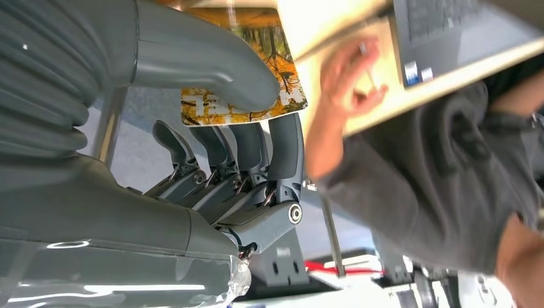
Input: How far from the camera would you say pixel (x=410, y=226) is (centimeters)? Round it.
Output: about 48 cm
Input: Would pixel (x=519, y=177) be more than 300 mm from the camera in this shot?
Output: yes
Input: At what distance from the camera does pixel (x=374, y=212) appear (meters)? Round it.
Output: about 0.50 m
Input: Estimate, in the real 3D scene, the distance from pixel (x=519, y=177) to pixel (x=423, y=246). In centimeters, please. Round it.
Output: about 25 cm
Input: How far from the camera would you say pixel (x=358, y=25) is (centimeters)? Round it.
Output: about 32 cm
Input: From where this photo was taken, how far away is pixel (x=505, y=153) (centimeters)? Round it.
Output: about 56 cm
